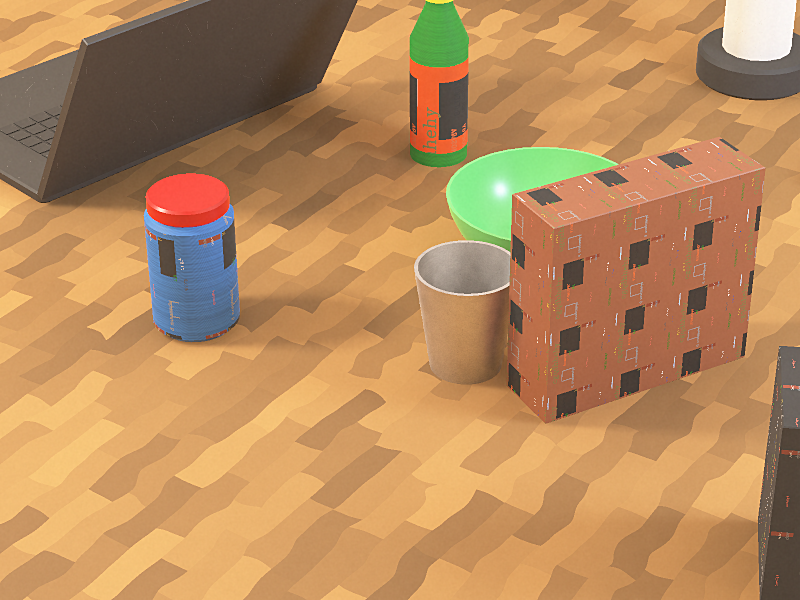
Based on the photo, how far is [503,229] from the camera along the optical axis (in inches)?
68.55

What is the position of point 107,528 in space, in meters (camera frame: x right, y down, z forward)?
(-0.216, 0.168, 1.392)

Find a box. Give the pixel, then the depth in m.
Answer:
[631,276], 1.464 m

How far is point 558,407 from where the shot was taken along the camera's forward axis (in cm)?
149.5

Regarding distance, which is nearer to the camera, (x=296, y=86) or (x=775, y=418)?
(x=775, y=418)

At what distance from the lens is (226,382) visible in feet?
5.08

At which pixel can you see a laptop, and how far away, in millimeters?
(159, 87), 1773 millimeters

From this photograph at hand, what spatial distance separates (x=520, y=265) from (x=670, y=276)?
12.1 centimetres

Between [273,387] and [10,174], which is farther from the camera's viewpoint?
[10,174]

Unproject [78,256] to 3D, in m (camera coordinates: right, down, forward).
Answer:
(-0.293, -0.040, 1.719)

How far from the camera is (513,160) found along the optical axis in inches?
69.06

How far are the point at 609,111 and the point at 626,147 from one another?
8.0cm

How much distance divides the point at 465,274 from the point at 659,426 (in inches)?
8.11

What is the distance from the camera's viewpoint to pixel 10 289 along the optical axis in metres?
1.67

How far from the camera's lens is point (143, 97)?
1767 mm

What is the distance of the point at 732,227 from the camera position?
58.75 inches

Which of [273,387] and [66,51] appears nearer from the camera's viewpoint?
[273,387]

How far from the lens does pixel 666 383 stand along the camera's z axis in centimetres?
154.4

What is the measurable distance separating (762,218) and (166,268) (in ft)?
1.89
